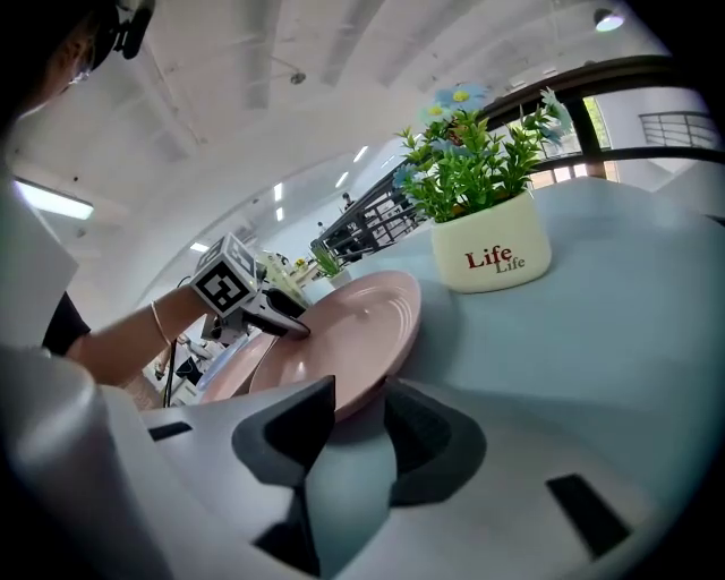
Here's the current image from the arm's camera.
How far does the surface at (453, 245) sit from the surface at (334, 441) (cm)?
approximately 20.8 centimetres
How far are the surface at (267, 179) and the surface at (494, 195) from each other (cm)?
approximately 309.1 centimetres
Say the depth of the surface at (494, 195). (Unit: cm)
approximately 11.2 centimetres
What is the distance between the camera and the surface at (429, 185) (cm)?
approximately 14.5 centimetres
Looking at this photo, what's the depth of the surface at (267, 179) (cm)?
approximately 216.7 centimetres
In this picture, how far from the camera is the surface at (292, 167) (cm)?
approximately 229.5 centimetres
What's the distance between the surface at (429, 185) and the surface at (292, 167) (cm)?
approximately 314.2 centimetres
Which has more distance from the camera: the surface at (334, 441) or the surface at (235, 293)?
the surface at (235, 293)
